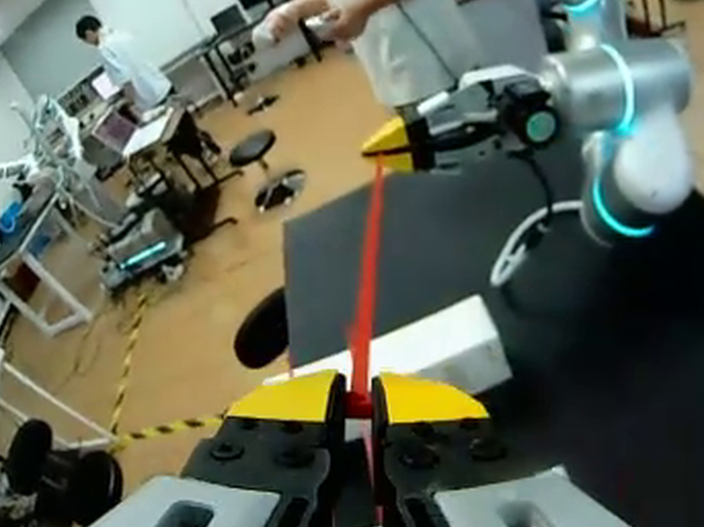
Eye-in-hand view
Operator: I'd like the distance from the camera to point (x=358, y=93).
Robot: Estimated at 326.7 centimeters.
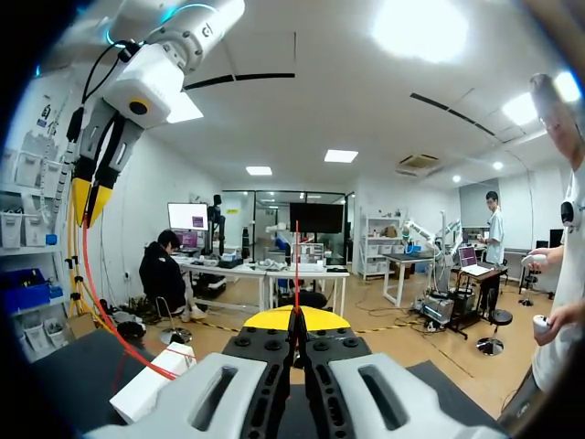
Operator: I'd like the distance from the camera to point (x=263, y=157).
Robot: Estimated at 383.4 centimeters.
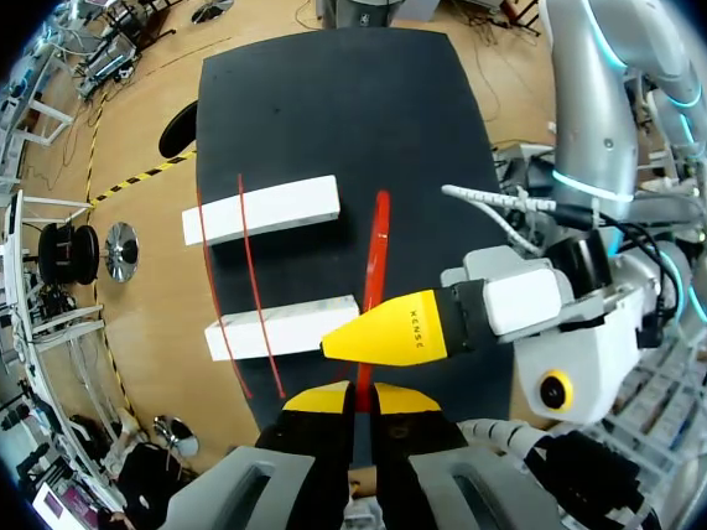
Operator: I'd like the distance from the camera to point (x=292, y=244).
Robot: Estimated at 51.9 centimeters.
